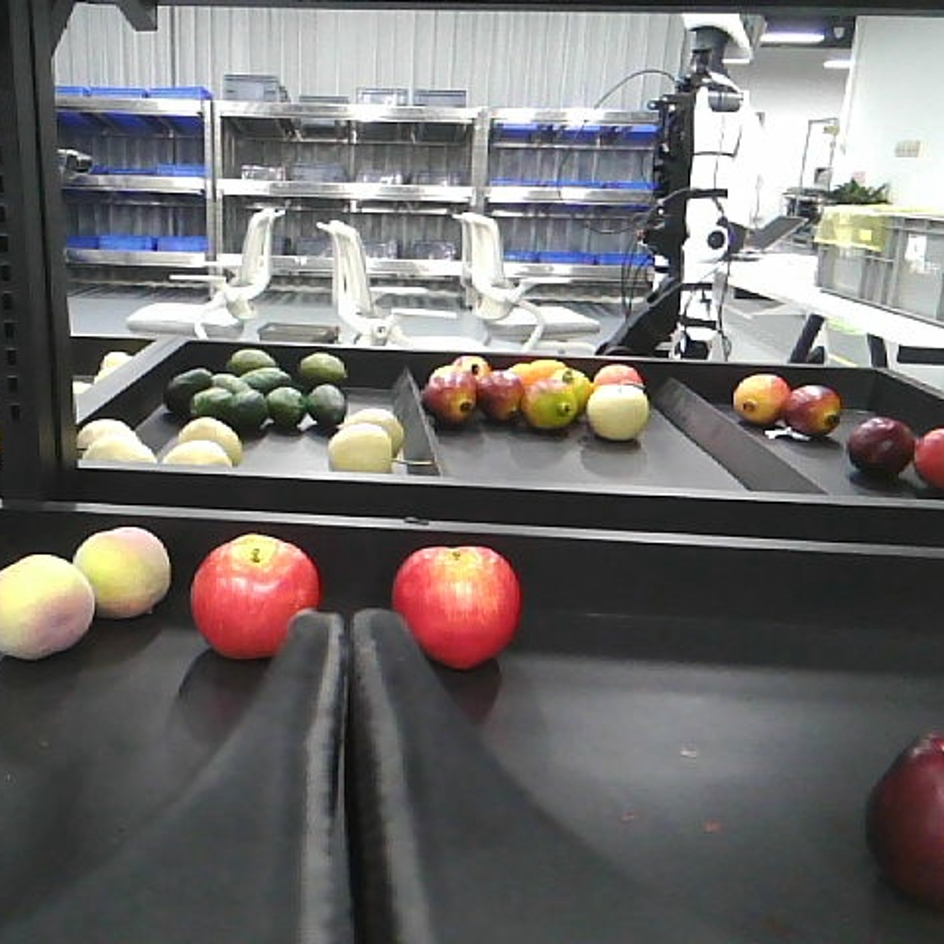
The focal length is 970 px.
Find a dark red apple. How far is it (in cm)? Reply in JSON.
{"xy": [925, 805], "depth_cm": 48.5}
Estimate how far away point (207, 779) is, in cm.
8.0
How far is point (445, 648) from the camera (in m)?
0.71
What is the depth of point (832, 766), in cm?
62.4
